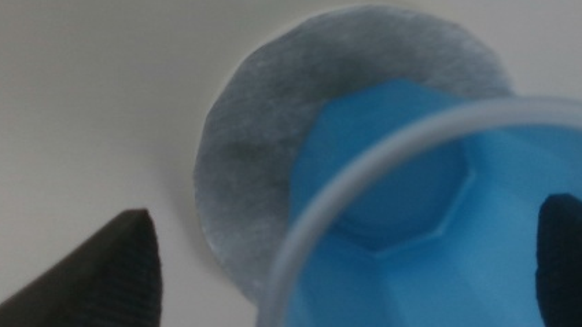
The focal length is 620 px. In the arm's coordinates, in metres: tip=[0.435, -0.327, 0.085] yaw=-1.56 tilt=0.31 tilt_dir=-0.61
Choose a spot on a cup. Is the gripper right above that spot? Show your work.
Cup: pixel (442, 190)
Spot straight below the gripper: (313, 170)
Error right in the picture ≈ 0.039 m
Error up in the picture ≈ -0.010 m
Picture right, in the arm's axes = (cos(yaw), sin(yaw)) = (cos(-1.56), sin(-1.56)) = (0.011, -1.000)
Picture up, in the arm's axes = (-sin(yaw), cos(yaw)) = (1.000, 0.011)
Move = error right * picture right + error up * picture up = 0.039 * (0.011, -1.000) + (-0.010) * (1.000, 0.011) = (-0.010, -0.039) m
Target = tip + move = (0.435, -0.327) + (-0.010, -0.039) = (0.425, -0.366) m
Length of the move = sqrt((-0.010)^2 + (-0.039)^2) = 0.040 m
Lined up (within 0.02 m)? 0.040 >= 0.02, so no
